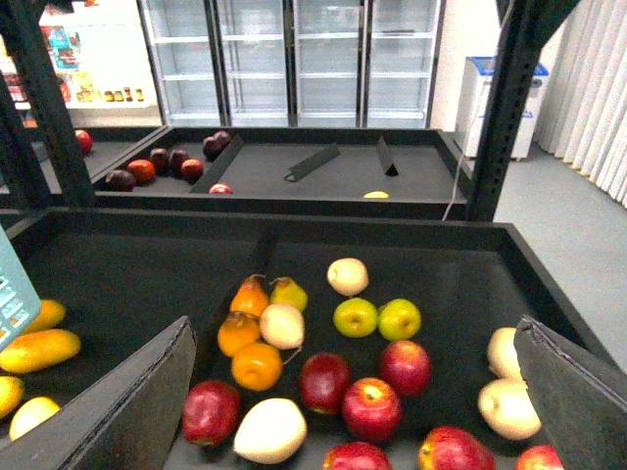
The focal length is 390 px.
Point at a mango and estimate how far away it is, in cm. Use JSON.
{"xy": [35, 352], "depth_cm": 61.3}
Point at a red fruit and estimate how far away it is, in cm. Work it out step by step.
Location: (325, 372)
Endpoints: (316, 412), (331, 354)
Span in the image = sqrt((331 - 316)^2 + (412 - 354)^2) = 60 px
Physical span ≈ 8.6 cm
Distance = focal length * physical span / span in the image = 390 * 8.6 / 60 = 55.9 cm
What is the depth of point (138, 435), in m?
0.076
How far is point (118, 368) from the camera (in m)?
0.079
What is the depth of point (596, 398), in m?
0.075
